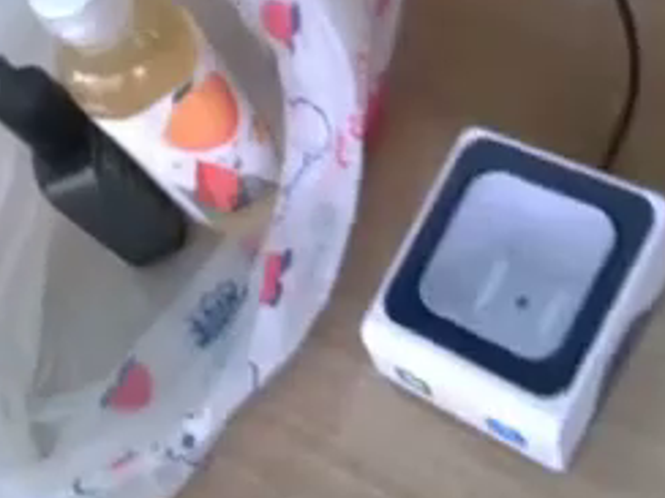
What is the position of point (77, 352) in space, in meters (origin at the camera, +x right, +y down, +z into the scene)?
(-0.140, 0.057, 0.480)

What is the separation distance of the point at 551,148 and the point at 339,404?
0.165m

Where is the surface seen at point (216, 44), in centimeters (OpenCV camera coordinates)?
(-7.0, -12.3, 53.3)

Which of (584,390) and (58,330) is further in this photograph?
(58,330)

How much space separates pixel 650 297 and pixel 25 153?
12.83 inches

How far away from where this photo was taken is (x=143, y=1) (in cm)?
36.5

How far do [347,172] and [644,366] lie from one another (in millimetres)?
155

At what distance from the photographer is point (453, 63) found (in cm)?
49.2

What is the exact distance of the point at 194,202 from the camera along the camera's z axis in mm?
459

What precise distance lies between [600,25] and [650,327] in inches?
6.51

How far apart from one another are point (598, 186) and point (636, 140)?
0.093m

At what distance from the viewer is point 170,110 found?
38.9 cm

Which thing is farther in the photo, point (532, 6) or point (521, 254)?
point (532, 6)

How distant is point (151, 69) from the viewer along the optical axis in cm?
37.1

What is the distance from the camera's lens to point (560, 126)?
458 mm

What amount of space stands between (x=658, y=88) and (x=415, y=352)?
19.0 cm

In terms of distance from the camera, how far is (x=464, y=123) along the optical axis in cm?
47.5

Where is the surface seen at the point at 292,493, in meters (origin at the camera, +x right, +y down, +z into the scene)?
(-0.019, 0.116, 0.423)

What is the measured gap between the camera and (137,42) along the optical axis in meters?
0.363

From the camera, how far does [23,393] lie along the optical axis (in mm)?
464
